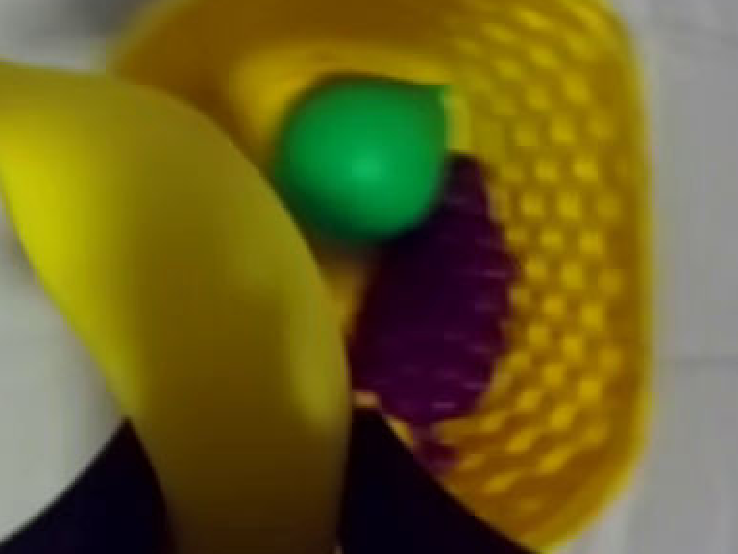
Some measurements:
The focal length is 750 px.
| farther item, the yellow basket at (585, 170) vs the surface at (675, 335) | The surface at (675, 335). |
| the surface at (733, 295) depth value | 0.377 m. |
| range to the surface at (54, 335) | 0.304 m. |
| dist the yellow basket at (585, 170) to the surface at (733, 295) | 0.165 m. |
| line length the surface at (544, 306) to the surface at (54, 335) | 0.211 m. |
